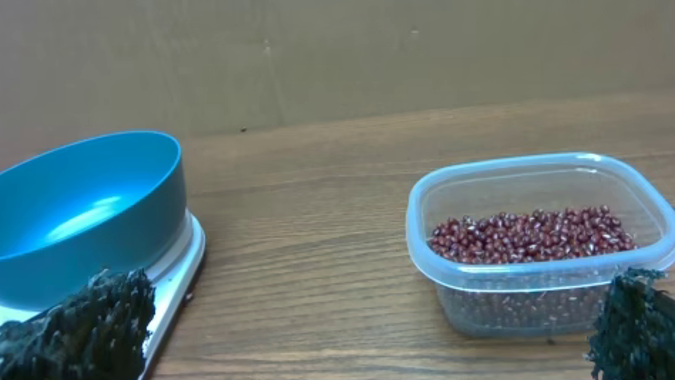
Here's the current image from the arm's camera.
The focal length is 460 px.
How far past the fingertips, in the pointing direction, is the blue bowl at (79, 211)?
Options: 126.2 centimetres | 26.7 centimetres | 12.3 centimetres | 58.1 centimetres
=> 26.7 centimetres
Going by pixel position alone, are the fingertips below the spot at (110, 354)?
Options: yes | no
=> no
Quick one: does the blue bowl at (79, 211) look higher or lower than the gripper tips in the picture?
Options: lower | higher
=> higher
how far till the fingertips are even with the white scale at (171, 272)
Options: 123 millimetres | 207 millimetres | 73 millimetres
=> 207 millimetres
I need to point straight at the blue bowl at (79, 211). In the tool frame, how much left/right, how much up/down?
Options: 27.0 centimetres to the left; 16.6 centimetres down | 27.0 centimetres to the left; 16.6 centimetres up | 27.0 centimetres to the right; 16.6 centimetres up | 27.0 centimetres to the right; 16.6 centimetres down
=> 27.0 centimetres to the left; 16.6 centimetres down
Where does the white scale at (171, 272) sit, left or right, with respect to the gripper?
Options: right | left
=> left
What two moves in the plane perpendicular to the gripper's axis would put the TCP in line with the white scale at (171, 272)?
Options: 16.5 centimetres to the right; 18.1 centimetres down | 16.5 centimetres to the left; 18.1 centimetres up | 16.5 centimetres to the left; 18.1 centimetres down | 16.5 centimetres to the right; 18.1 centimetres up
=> 16.5 centimetres to the left; 18.1 centimetres down
